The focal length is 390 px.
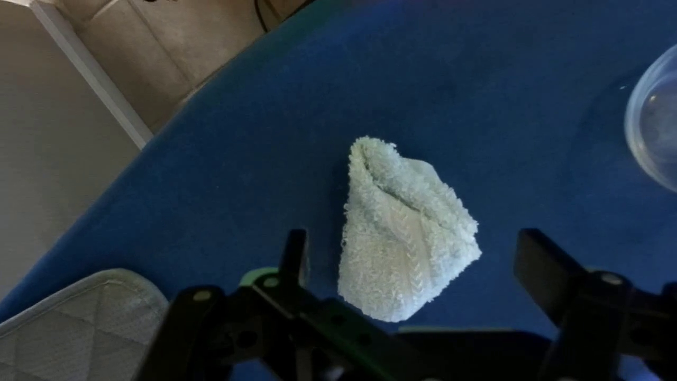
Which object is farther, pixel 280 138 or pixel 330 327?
pixel 280 138

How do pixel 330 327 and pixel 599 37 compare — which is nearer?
pixel 330 327

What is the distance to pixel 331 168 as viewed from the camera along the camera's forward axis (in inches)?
10.08

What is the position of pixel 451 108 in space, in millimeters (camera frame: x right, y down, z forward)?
(70, -53, 247)

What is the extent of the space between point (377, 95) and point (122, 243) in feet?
0.661

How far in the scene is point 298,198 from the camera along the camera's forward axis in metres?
0.261

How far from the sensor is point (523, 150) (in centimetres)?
25.1

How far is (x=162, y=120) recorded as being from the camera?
1.216 m

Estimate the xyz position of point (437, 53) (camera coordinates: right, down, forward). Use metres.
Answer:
(0.060, -0.086, 0.240)

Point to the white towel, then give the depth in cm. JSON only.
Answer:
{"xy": [401, 253], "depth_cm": 21.7}

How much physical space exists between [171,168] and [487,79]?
21.2cm

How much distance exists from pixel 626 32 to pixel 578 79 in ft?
0.122

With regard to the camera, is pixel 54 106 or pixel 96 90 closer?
pixel 54 106

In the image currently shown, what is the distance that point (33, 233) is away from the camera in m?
0.719

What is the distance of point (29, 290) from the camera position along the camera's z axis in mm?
276

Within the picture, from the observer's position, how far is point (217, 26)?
1.134 m

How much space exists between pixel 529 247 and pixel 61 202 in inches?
36.47

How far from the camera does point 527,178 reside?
254 mm
